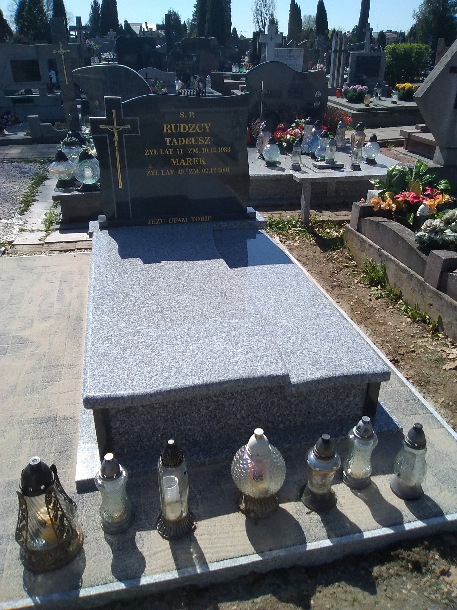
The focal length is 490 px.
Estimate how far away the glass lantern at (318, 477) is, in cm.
169.7
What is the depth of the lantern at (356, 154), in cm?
482.4
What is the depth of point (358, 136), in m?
5.241
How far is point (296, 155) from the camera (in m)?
5.134
